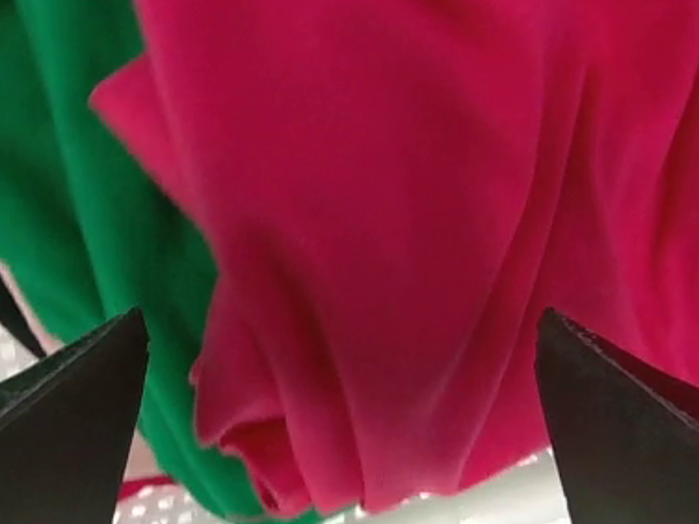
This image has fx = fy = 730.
would 7.6 cm of forward travel leave the gripper short of the cloth at (502, 52)
Reply YES or NO.

NO

Sideways adjustment for the cloth at (502, 52) (cm)?

right: 3.2

